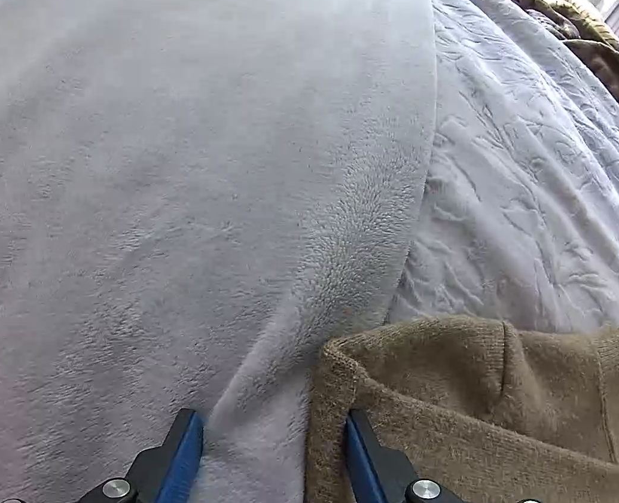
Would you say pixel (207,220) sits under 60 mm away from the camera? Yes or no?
no
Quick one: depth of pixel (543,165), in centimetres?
approximately 21.6 cm
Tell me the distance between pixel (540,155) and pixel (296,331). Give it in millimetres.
approximately 220 mm
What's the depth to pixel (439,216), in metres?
approximately 0.171 m
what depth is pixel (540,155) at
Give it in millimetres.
approximately 220 mm
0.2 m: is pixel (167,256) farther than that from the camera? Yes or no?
no
